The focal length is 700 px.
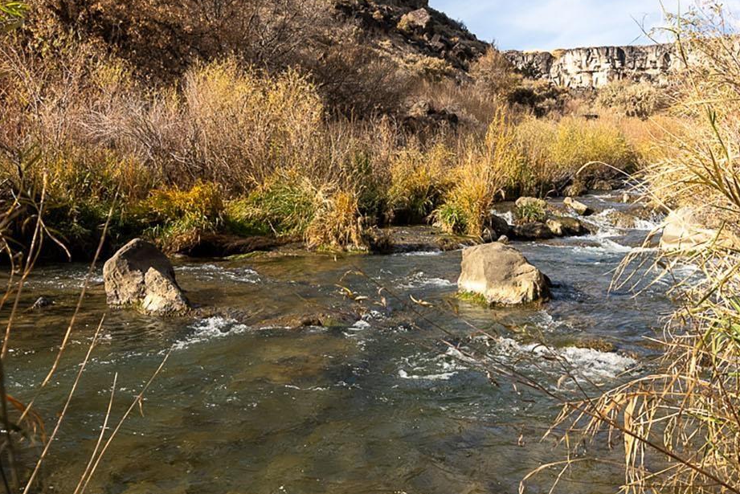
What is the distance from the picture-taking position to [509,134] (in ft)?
46.7

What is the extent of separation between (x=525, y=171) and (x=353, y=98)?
7141 millimetres

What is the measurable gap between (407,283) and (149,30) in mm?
10912

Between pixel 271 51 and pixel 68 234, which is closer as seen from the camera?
pixel 68 234

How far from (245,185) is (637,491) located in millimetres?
9453

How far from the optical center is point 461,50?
123 ft

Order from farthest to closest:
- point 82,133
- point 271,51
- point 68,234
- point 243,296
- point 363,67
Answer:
point 363,67 > point 271,51 > point 82,133 > point 68,234 > point 243,296

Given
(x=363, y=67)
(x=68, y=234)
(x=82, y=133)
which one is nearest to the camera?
(x=68, y=234)

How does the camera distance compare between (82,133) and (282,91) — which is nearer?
(82,133)

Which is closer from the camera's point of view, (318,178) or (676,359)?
(676,359)

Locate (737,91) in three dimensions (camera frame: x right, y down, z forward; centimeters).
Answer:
(145, -62, 275)

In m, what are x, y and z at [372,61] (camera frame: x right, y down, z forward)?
(0.08, -6.15, 22.96)

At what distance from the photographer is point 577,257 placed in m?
9.08

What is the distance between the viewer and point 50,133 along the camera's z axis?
9.44 metres

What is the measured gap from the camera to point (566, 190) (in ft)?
51.5

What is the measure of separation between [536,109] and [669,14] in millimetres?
28592

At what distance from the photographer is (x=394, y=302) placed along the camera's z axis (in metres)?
7.07

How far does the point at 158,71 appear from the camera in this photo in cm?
1559

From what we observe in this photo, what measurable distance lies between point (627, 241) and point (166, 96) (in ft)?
25.5

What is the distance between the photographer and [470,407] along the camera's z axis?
4421mm

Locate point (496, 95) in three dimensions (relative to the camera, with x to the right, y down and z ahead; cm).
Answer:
(498, -601, 2759)

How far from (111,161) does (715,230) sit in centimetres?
882

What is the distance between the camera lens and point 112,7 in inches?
578
